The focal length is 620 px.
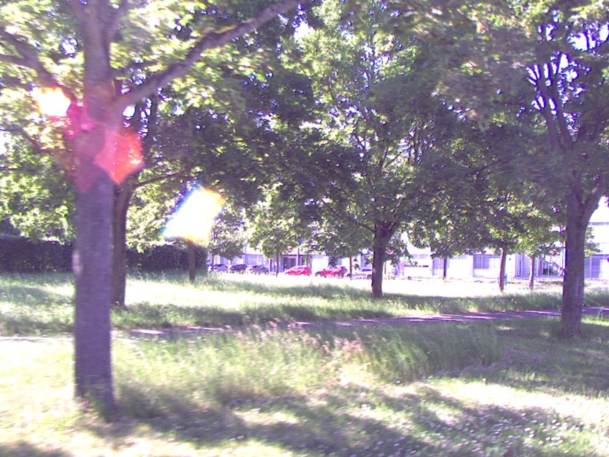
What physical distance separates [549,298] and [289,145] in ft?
42.4

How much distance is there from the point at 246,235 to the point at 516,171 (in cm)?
1573

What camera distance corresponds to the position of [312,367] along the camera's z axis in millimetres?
6904

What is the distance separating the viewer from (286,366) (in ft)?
22.4

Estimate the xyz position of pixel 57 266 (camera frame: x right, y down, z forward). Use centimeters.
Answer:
(-1331, 194, 3285)

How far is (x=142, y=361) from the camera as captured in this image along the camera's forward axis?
7.11m

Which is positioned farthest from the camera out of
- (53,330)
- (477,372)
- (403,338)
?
(53,330)

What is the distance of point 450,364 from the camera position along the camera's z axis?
7933mm

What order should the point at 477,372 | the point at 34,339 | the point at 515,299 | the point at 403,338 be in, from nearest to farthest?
the point at 34,339 < the point at 477,372 < the point at 403,338 < the point at 515,299

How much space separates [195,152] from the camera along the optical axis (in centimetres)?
1136

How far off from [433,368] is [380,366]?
0.78 meters

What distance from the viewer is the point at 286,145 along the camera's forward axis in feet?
48.0

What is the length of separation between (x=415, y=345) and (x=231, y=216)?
21969mm

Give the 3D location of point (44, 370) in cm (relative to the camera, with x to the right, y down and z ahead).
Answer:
(-268, 141, 620)

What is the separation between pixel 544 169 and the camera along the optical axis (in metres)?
9.25

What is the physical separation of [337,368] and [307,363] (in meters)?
0.87

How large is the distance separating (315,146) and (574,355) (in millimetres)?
8735

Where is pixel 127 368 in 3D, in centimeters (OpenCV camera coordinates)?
(-191, 145, 654)

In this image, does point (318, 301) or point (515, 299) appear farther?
point (515, 299)

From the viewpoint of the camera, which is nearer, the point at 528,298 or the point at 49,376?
the point at 49,376

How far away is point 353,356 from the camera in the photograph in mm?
7663

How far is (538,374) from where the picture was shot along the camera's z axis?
25.1 ft

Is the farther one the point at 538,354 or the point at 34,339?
the point at 538,354
